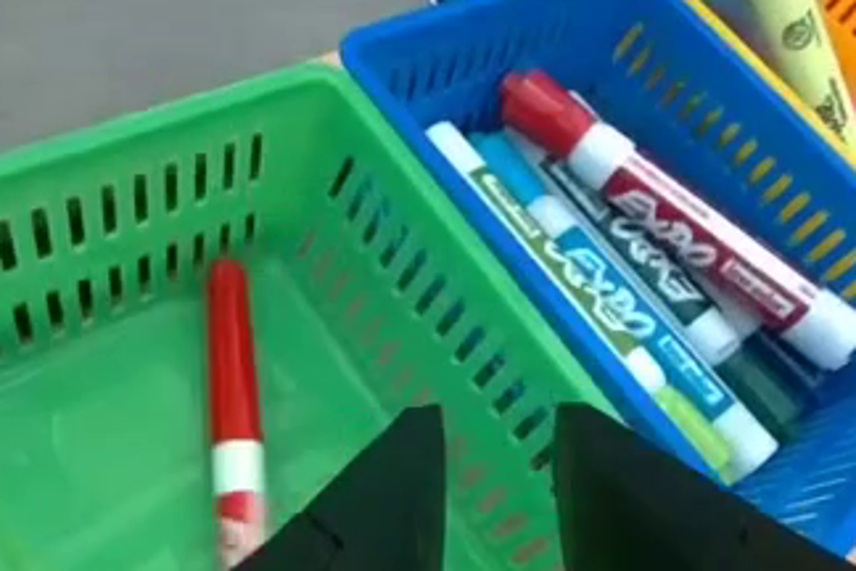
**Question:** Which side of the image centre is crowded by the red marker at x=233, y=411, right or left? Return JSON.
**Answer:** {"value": "left"}

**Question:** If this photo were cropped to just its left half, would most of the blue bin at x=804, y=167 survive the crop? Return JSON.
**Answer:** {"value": "no"}

